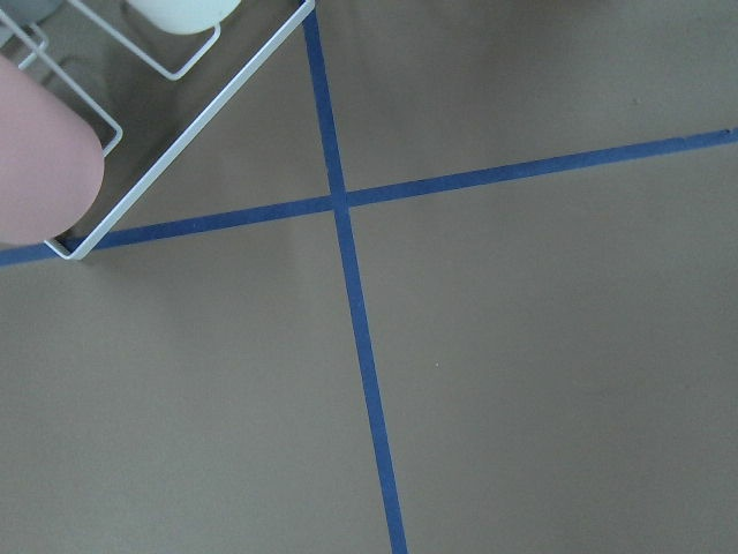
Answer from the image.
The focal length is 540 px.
How far back from the lens is the spot at (572, 328) (cm)? A rough figure will do. 35
dist the spot at (586, 148) to the spot at (572, 328) (cm)? A rough figure will do. 12
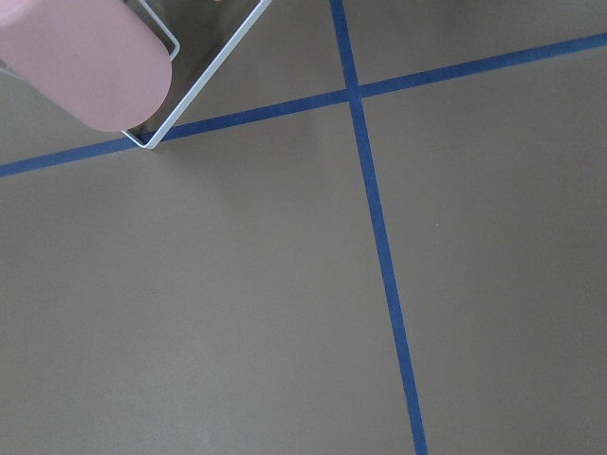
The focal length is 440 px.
How far back from the lens is the spot at (330, 332) (cm)? A rough figure will do. 36
dist the spot at (140, 231) to the spot at (17, 160) (cm)? A rough figure will do. 12
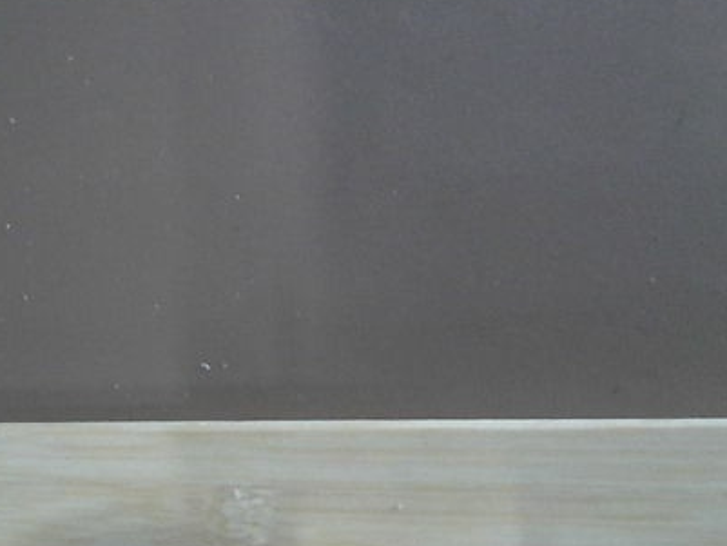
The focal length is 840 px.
How far back from the lens is the spot at (488, 307) (cm)? A rough figure will do. 25
dist the spot at (562, 537) to the spot at (488, 307) (cm)? A rough figure will do. 7
